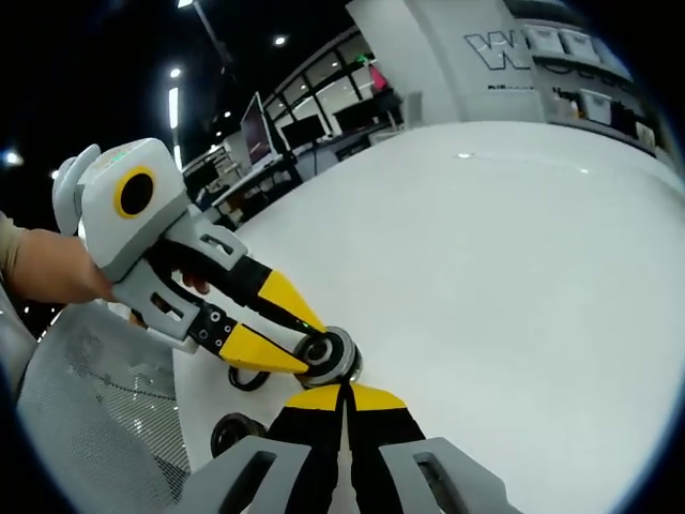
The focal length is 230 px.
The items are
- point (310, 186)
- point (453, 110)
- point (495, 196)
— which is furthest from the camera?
point (453, 110)

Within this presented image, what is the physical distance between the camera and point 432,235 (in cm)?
20.8

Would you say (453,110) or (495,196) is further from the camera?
(453,110)

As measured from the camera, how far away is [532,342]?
0.094 metres

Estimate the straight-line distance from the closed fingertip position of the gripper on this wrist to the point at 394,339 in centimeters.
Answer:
3.5

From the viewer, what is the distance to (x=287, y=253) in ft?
0.990

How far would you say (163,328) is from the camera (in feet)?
0.295

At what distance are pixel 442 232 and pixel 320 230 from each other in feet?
0.561

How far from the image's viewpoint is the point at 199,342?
0.322ft

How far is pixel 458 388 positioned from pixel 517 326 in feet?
0.176

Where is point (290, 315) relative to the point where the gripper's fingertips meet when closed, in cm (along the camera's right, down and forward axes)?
(-3.6, -3.6, 0.3)

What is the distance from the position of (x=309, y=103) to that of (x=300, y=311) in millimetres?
4405

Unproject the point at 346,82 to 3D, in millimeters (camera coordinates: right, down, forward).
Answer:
(8, -2934, 2629)

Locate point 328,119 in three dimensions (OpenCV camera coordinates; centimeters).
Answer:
(-30.8, -264.5, 329.9)

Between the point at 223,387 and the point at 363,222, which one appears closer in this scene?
the point at 223,387

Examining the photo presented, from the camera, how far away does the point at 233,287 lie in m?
0.123

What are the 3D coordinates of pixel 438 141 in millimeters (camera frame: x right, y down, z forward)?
(257, -360, 518)

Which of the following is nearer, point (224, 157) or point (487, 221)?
point (487, 221)

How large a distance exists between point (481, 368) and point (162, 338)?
17.4 cm

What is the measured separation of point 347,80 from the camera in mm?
2589

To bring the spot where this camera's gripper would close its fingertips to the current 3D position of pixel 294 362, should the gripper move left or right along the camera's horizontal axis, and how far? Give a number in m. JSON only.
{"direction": "left", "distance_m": 0.032}

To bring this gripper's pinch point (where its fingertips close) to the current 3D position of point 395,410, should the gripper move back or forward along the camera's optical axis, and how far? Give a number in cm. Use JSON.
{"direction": "back", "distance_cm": 5.0}

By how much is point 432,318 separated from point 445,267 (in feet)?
0.167

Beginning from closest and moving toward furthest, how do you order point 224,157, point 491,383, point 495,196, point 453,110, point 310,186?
point 491,383 < point 495,196 < point 310,186 < point 453,110 < point 224,157

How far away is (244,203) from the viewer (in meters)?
3.160

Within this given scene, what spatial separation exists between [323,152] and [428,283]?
80.24 inches

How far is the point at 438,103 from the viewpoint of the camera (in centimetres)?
152.5
